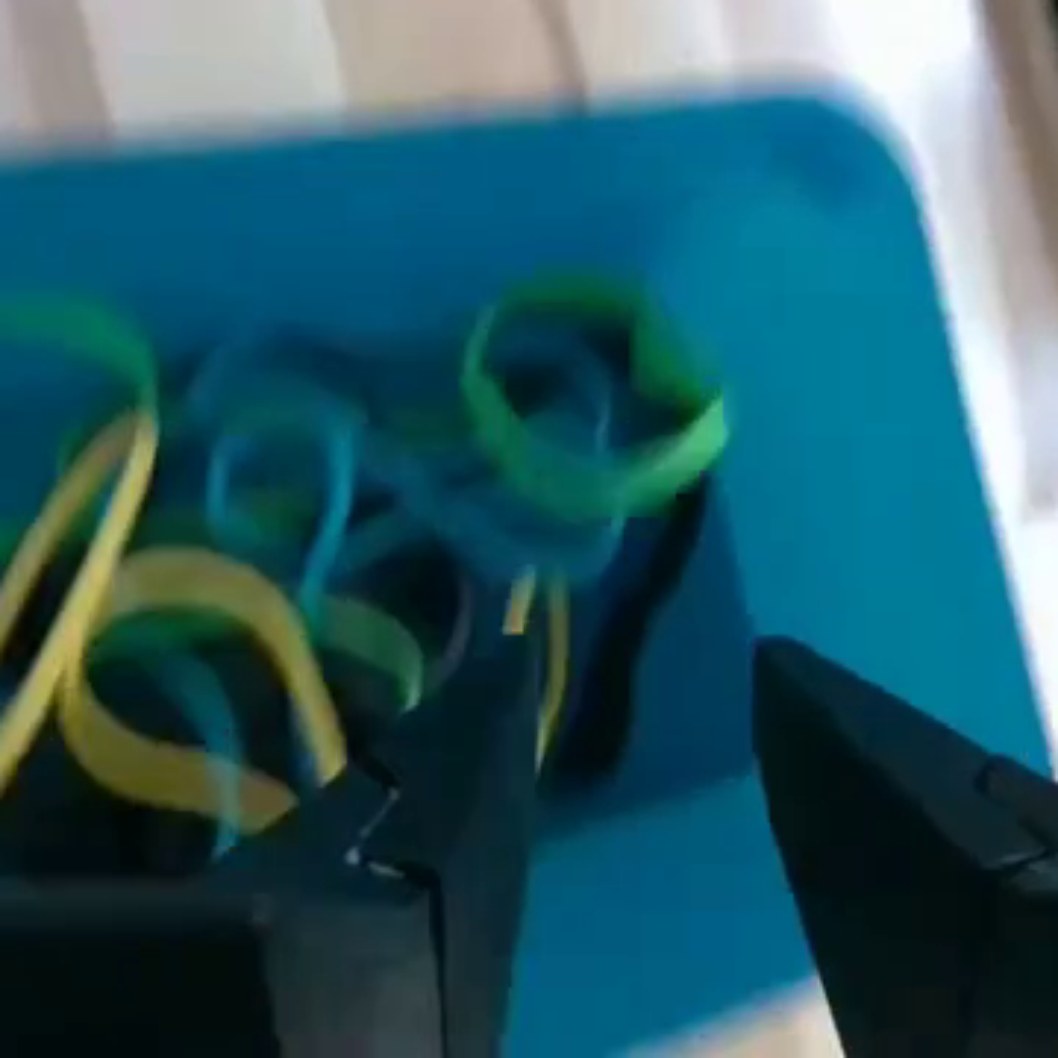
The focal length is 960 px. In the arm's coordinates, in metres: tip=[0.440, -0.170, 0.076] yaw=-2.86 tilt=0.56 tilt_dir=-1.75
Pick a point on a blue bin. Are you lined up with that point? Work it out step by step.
Blue bin: pixel (351, 236)
Spot straight below the gripper: (519, 675)
Gap right in the picture ≈ -0.036 m
Gap up in the picture ≈ 0.066 m
Picture right, in the arm's axes = (cos(yaw), sin(yaw)) = (cos(-2.86), sin(-2.86)) = (-0.961, -0.278)
Picture up, in the arm's axes = (-sin(yaw), cos(yaw)) = (0.278, -0.961)
Move = gap right × picture right + gap up × picture up = -0.036 × (-0.961, -0.278) + 0.066 × (0.278, -0.961) = (0.053, -0.053) m
Goal = tip + move = (0.440, -0.170) + (0.053, -0.053) = (0.493, -0.223) m
Distance to move = √(0.053² + (-0.053)²) = 0.075 m
Lined up (within 0.02 m)? 0.075 ≥ 0.02, so no
